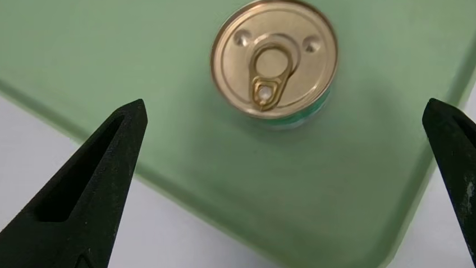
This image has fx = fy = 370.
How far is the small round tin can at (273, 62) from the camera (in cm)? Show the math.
True span: about 6.6 cm
Edges: (247, 115), (304, 2)
Span in pixels = sqrt((304 - 247)^2 + (115 - 2)^2) = 127 px
Distance = focal length * true span / span in pixels = 370 * 6.6 / 127 = 19.2 cm
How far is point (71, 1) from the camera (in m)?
0.27
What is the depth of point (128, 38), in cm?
24.8
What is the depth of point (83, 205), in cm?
7.6
